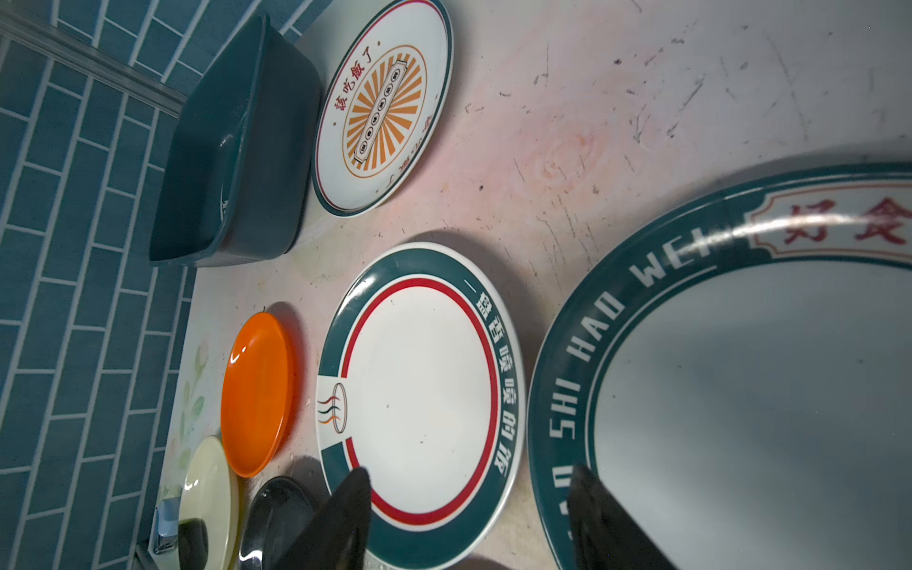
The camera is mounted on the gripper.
Do you know how far the fingertips are from the lettered plate near (740, 395)?
A: 3 inches
B: 2 inches
C: 4 inches
Answer: C
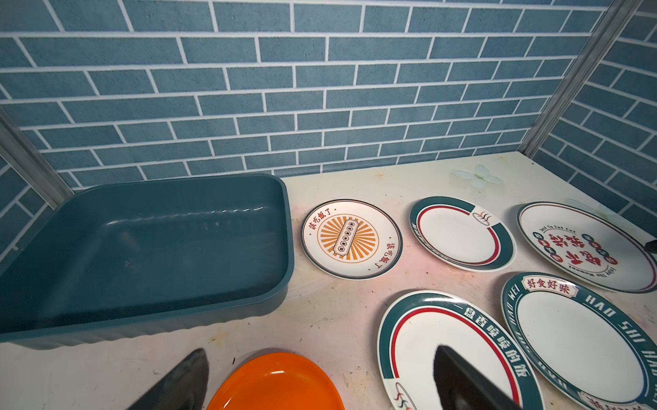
Do you know how far the fingertips are from the empty teal plastic bin near (159, 249)?
A: 16 inches
B: 28 inches
Answer: A
